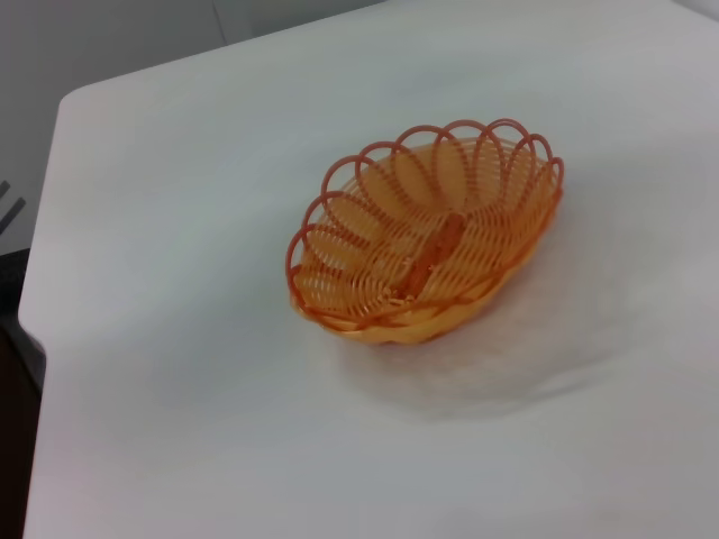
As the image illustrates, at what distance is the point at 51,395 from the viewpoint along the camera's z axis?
38.1cm

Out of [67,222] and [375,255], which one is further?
[67,222]

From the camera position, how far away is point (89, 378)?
0.386m

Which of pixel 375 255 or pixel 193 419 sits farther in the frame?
pixel 375 255

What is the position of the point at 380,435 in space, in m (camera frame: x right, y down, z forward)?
(0.006, 0.077, 0.319)

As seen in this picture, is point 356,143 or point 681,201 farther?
point 356,143

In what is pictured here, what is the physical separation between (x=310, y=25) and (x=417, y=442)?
1.964ft

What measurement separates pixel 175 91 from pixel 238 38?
0.213 meters

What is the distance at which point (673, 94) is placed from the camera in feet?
1.685

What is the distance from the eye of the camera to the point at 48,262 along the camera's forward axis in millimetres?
489

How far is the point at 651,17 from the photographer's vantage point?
0.631 m

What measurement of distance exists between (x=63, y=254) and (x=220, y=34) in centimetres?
49.1

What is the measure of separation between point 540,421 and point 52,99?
94.4cm

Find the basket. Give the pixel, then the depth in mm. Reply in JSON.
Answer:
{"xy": [427, 241], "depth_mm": 410}

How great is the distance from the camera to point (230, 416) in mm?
345

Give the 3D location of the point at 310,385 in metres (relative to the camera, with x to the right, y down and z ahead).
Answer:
(-0.029, 0.059, 0.351)

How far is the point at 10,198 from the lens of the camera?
118.5cm

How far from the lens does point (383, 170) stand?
443mm
